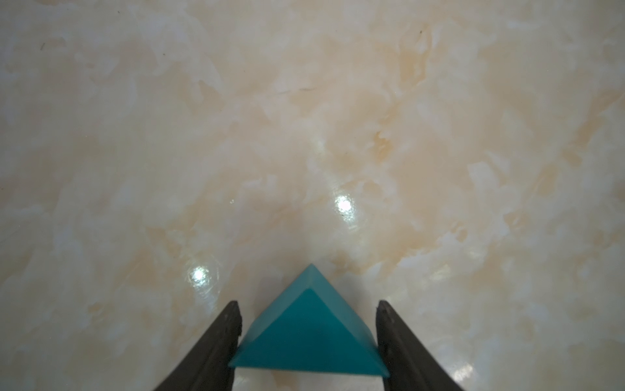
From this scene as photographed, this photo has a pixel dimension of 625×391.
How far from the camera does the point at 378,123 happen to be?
12.0cm

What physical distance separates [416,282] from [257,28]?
6.20 inches

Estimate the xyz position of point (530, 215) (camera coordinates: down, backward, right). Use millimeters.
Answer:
(12, -113, 114)

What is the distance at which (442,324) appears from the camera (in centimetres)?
10.7

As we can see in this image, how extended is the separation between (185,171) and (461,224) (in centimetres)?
14.7

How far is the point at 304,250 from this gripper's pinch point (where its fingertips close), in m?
0.028

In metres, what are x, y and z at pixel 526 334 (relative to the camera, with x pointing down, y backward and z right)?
(0.065, -0.106, 0.105)

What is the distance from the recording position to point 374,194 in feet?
0.378

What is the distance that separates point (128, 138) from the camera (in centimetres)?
12.0

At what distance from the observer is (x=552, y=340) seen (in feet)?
0.345

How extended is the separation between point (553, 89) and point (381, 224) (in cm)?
12.2

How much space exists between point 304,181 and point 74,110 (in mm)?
135

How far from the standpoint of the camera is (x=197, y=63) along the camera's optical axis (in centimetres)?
12.6

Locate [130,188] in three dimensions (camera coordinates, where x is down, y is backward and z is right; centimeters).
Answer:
(-0.1, -11.7, -9.5)

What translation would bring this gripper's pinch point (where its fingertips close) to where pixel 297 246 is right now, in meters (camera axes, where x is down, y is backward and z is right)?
(-0.024, -0.017, -0.006)

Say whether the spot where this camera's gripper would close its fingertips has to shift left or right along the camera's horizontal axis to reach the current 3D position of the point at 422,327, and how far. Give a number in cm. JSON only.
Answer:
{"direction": "right", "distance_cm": 5.5}

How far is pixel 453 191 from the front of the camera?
115mm

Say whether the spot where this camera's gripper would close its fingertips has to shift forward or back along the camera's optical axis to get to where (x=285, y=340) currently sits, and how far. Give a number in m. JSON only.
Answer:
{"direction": "back", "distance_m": 0.021}

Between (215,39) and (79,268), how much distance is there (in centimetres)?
13.6

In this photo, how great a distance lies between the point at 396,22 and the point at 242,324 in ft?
0.578

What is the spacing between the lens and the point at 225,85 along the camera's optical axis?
0.124 meters

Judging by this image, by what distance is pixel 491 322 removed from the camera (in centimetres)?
10.7
